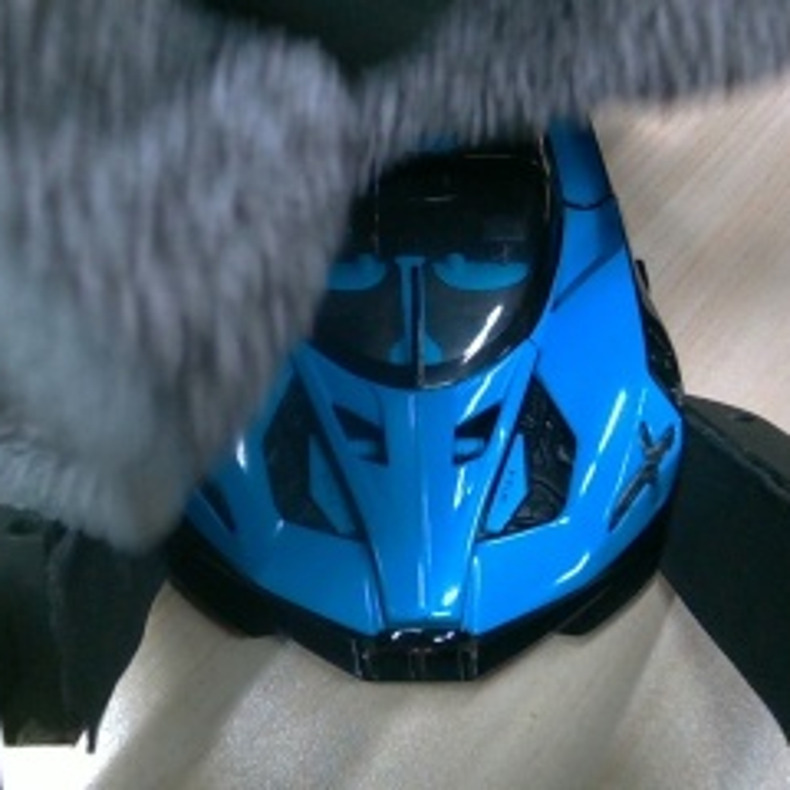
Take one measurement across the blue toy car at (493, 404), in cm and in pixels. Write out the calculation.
Real size: about 6.9 cm
Edges: (346, 670), (611, 193)
Size in pixels = sqrt((611 - 346)^2 + (670 - 193)^2) = 546 px
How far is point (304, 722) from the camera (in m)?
0.095
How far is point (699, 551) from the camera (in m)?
0.082
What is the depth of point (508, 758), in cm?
9.3
